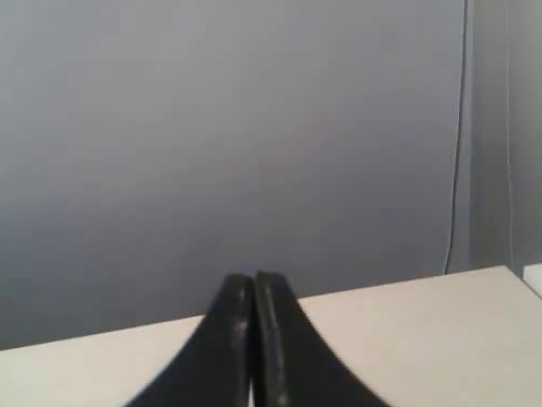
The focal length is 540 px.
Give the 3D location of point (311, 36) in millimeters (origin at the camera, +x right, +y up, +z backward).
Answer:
(65, 269, -854)

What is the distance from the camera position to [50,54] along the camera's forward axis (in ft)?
2.66

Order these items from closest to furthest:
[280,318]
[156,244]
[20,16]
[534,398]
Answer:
[280,318] < [534,398] < [20,16] < [156,244]

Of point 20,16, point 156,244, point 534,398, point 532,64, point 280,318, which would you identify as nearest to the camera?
point 280,318

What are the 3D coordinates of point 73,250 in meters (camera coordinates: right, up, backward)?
(-0.349, -0.082, -0.953)

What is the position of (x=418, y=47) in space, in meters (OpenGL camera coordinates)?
(0.244, 0.259, -0.889)

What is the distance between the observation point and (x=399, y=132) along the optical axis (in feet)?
3.12

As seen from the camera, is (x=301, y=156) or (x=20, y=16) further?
(x=301, y=156)

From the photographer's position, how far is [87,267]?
97.0cm

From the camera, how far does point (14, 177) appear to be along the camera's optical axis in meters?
0.88

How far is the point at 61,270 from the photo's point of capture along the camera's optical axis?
0.97m

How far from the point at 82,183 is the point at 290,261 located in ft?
1.32

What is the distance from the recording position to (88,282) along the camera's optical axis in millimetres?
983

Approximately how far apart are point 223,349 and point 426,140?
0.94 m

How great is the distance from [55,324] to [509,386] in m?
0.78

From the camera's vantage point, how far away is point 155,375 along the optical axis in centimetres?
65.6

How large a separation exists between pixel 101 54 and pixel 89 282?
1.357 ft

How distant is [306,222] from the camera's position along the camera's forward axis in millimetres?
996

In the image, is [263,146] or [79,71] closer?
[79,71]

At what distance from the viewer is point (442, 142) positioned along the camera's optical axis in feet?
3.19

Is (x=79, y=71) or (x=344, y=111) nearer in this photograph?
(x=79, y=71)

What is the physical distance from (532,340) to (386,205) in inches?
16.28

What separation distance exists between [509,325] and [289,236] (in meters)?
0.43
